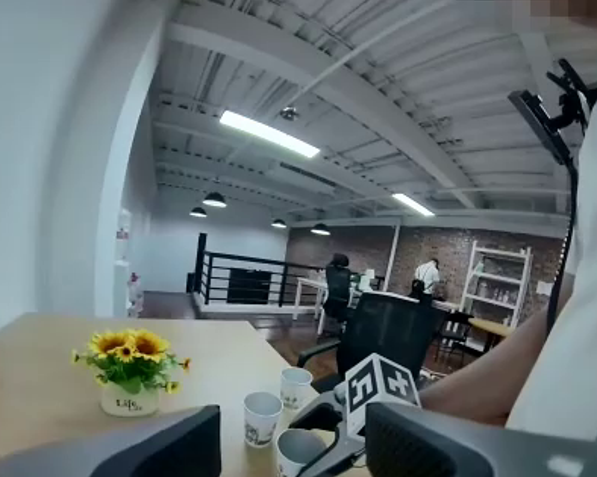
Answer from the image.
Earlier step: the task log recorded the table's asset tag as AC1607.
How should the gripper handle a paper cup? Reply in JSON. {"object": "paper cup", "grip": "gentle", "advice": "Hold it lightly by the sides and keep it upright so it isn't crushed or tipped."}
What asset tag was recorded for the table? The table's asset tag was recorded as AC1607.
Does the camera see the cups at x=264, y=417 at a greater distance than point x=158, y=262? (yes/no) No.
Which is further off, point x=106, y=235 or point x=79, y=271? Point x=106, y=235.
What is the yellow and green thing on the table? A pot of sunflowers
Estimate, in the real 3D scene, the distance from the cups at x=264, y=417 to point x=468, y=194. 449.7 cm.
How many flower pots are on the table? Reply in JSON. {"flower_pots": 1}
